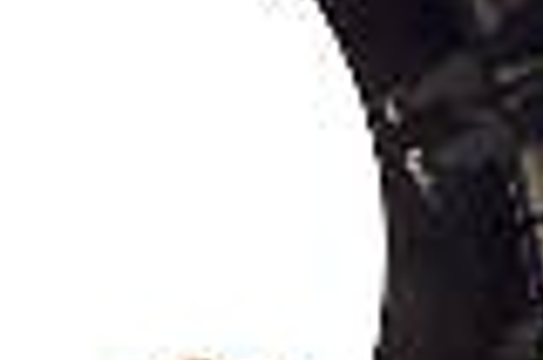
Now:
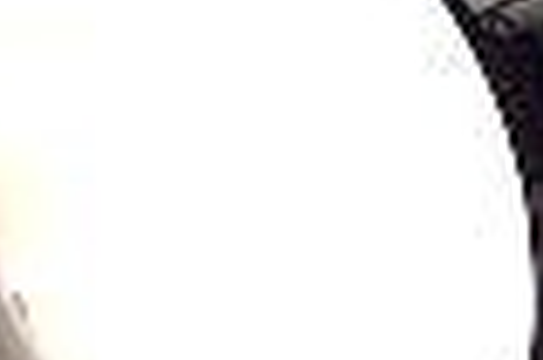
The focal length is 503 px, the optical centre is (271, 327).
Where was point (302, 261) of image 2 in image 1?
[48, 158]
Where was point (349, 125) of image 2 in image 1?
[92, 15]
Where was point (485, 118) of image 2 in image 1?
out of view
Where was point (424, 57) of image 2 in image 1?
out of view
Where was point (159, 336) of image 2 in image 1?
out of view
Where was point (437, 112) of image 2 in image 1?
out of view
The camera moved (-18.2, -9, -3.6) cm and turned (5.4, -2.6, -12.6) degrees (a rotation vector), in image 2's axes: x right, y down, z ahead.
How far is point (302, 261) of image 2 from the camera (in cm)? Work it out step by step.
Same point in image 1: (48, 158)
Lens distortion: too large to triangulate
Estimated depth ≈ 49.1 cm
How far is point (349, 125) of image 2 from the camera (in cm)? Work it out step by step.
Same point in image 1: (92, 15)
Lens distortion: too large to triangulate
Estimated depth ≈ 53.4 cm
